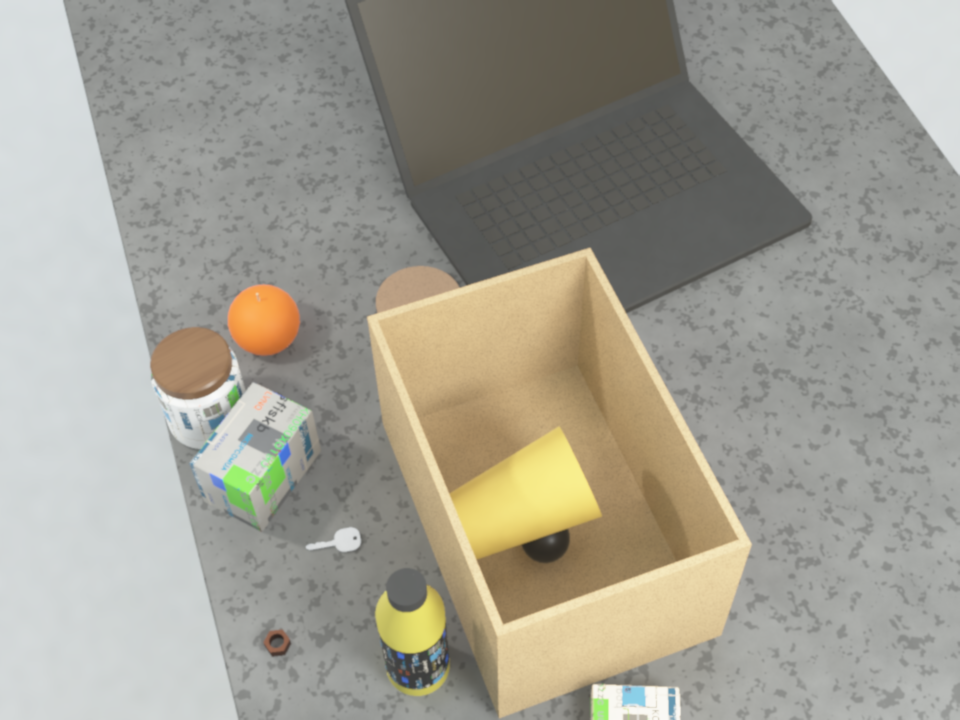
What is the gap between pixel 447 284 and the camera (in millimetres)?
1334

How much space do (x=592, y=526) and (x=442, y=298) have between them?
0.25 metres

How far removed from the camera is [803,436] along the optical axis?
123.3 cm

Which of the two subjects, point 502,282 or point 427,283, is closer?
point 502,282

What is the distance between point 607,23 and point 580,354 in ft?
1.27

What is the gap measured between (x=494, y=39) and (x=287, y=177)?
0.26 metres

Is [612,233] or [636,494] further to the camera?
[612,233]

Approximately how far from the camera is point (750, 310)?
1.31 m

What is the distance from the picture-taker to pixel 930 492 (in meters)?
1.20

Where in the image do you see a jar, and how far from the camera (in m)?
[195,382], 1.160 m

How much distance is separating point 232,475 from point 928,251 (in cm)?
72.6

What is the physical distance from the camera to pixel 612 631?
1024mm

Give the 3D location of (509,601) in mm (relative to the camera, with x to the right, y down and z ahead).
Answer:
(25, 206, 1143)

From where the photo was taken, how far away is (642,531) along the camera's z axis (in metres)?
1.18

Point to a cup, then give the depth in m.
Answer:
(525,497), 1.079 m

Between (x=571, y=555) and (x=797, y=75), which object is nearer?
(x=571, y=555)

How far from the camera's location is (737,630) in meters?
1.13

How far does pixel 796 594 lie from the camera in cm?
114.5

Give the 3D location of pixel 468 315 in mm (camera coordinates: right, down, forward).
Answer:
(-10, -38, 1146)
